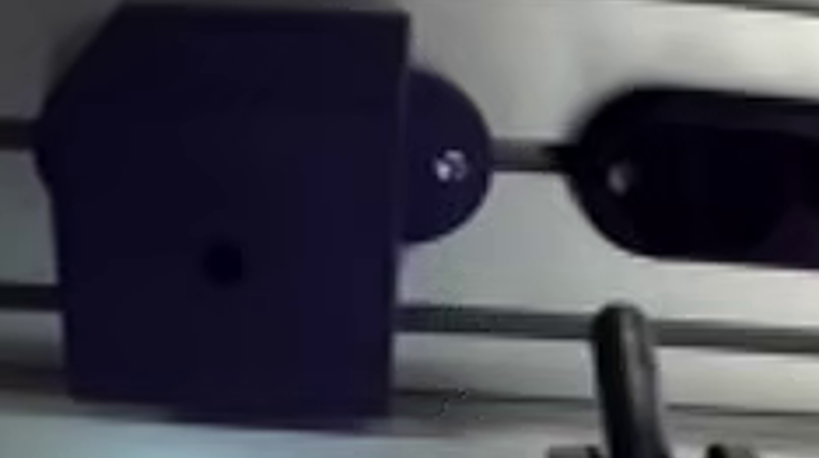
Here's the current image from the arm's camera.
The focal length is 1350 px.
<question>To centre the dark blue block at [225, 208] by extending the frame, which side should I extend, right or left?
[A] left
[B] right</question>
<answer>A</answer>
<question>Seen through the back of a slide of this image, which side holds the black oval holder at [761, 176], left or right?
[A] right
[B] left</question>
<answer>B</answer>
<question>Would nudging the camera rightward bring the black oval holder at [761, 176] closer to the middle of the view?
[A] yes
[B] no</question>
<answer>A</answer>
